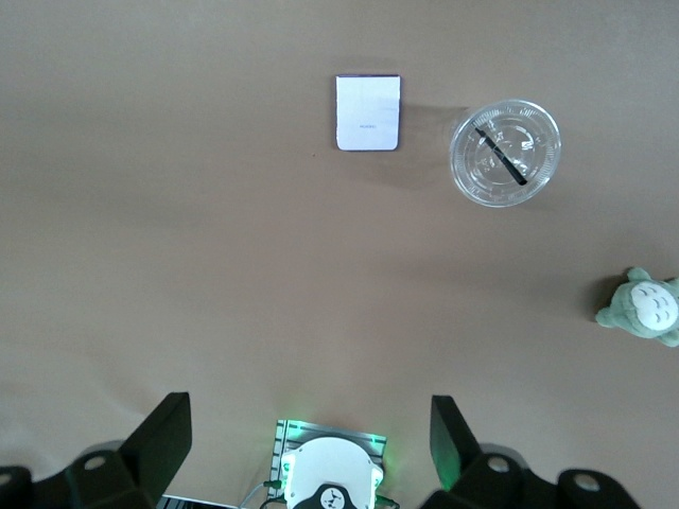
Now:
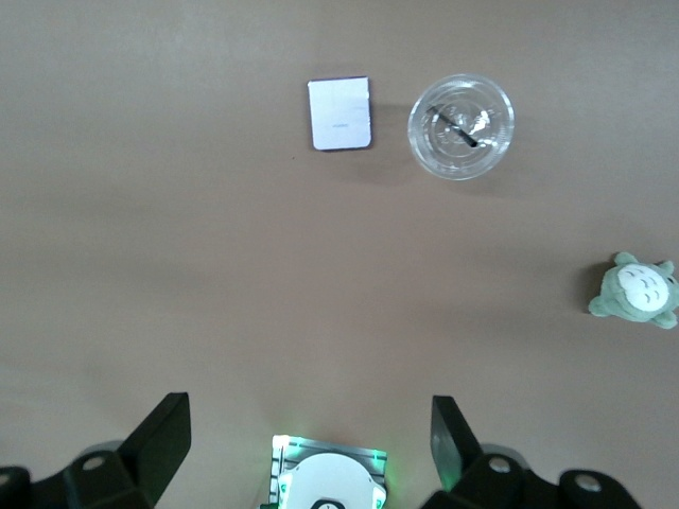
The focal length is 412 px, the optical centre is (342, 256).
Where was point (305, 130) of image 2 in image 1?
[328, 127]
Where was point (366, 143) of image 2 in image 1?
[393, 146]
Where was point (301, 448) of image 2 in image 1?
[303, 430]
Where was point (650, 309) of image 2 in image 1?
[659, 328]
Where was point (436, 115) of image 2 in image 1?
[482, 138]
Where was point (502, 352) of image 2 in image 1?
[506, 353]
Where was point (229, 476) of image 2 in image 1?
[232, 453]
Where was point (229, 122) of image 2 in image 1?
[247, 113]
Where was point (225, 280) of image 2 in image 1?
[236, 273]
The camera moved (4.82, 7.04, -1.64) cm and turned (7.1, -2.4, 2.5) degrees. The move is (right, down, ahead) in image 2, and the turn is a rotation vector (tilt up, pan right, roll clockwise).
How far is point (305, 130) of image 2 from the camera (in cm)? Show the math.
In image 1: (328, 127)
Lens distortion: small
Without the rotation = (328, 127) rotated by (-7.1, 2.4, -2.5) degrees = (341, 182)
Shift in y = 182 - 130 = 52 px
Pixels from centre = 182 - 256 = -74 px
Depth = (focal length · move down - pixels from centre · move ahead) / shift = (412 · 7.04 - (-74) · (-1.64)) / 52 = (2900.48 - 121.36) / 52 = 2779.12 / 52 = 53.4 cm
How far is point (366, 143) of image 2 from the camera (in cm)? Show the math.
In image 1: (393, 146)
Lens distortion: small
Without the rotation = (393, 146) rotated by (-7.1, 2.4, -2.5) degrees = (405, 196)
Shift in y = 196 - 143 = 53 px
Pixels from centre = 196 - 256 = -60 px
Depth = (focal length · move down - pixels from centre · move ahead) / shift = (412 · 7.04 - (-60) · (-1.64)) / 53 = (2900.48 - 98.4) / 53 = 2802.08 / 53 = 52.9 cm
